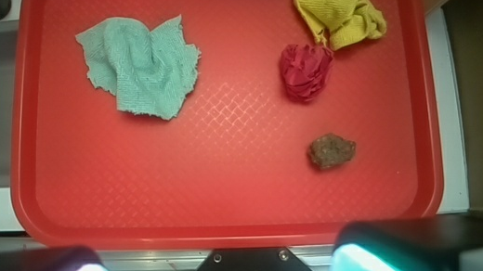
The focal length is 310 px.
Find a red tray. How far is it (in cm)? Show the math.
Location: (220, 183)
Endpoints: (14, 99), (433, 92)
Size in the image = sqrt((433 - 14)^2 + (99 - 92)^2) = 419 px
Real size: about 42.6 cm
Depth = focal length * real size / size in the image = 310 * 42.6 / 419 = 31.5 cm
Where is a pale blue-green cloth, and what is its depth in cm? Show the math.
Location: (141, 62)
Endpoints: (88, 70), (197, 67)
Size in the image = sqrt((197 - 88)^2 + (70 - 67)^2) = 109 px
Real size: about 11.4 cm
Depth = focal length * real size / size in the image = 310 * 11.4 / 109 = 32.4 cm
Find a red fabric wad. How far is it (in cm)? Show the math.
Location: (305, 71)
Endpoints: (295, 102), (309, 45)
Size in the image = sqrt((309 - 295)^2 + (102 - 45)^2) = 59 px
Real size: about 5.6 cm
Depth = focal length * real size / size in the image = 310 * 5.6 / 59 = 29.4 cm
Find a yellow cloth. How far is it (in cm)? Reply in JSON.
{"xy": [337, 12], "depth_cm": 28.3}
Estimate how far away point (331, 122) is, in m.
0.309
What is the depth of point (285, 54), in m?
0.298
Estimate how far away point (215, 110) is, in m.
0.310
